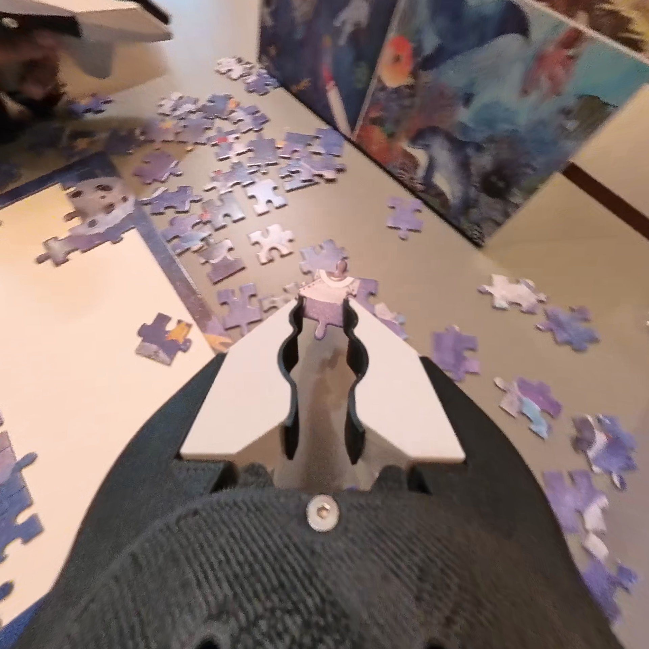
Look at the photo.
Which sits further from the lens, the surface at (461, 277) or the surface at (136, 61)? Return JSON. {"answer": "surface at (136, 61)"}
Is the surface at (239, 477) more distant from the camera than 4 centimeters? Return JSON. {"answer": true}
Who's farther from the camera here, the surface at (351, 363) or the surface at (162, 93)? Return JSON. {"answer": "surface at (162, 93)"}
